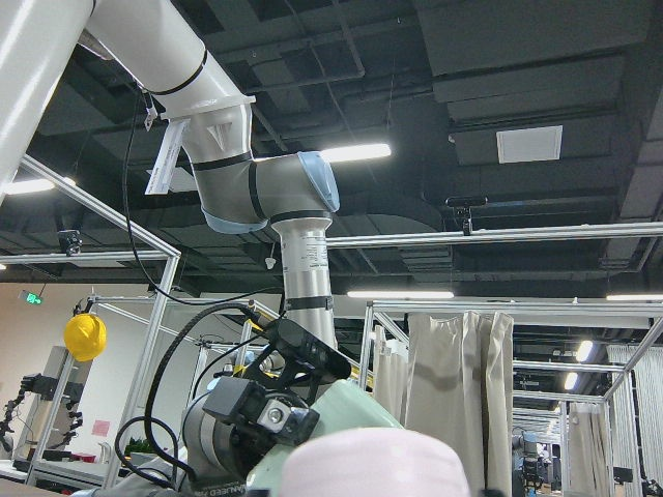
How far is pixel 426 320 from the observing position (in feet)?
6.74

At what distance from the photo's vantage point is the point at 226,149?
0.85m

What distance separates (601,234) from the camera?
1.33m

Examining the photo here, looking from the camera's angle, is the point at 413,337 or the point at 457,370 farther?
the point at 413,337

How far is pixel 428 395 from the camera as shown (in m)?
1.92

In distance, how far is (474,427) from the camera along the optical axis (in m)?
1.75

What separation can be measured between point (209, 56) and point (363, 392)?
66.9cm

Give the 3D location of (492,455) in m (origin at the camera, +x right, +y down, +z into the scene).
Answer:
(0.562, 0.732, 1.683)

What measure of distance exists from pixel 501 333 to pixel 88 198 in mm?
1551

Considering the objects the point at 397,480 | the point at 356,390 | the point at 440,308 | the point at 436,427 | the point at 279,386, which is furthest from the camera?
the point at 440,308

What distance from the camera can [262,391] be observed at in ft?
1.14

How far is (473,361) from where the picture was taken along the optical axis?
1.86 meters

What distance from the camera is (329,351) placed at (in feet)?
1.62

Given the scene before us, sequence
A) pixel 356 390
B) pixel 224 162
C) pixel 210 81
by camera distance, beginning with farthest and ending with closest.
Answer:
pixel 224 162 → pixel 210 81 → pixel 356 390

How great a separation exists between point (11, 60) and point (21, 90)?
0.101ft

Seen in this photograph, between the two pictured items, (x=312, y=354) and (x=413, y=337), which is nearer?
(x=312, y=354)

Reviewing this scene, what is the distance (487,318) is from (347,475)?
6.137ft

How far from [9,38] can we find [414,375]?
178.7 cm

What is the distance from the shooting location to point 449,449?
18.2 cm

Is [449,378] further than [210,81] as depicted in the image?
Yes

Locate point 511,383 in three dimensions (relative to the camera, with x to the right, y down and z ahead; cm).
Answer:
(67.1, 51.5, 180.3)

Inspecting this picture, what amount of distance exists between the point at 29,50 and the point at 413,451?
584 millimetres

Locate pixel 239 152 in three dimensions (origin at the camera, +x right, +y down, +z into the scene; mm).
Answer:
(-167, -170, 862)
